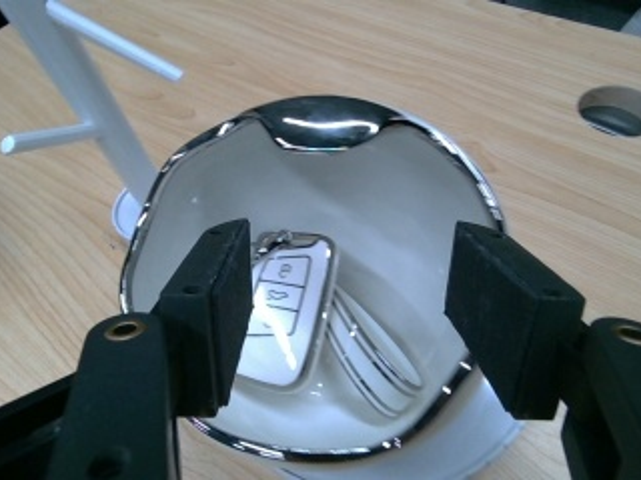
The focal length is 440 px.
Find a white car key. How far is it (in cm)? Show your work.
Location: (293, 267)
Edges: (277, 387), (299, 232)
Apparent size = sqrt((299 - 277)**2 + (387 - 232)**2) = 157 px
Physical size ~ 6.4 cm
Distance = focal length * physical size / apparent size = 440 * 6.4 / 157 = 17.9 cm
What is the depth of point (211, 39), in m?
0.389
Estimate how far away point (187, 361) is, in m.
0.075
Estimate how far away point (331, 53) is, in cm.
35.3
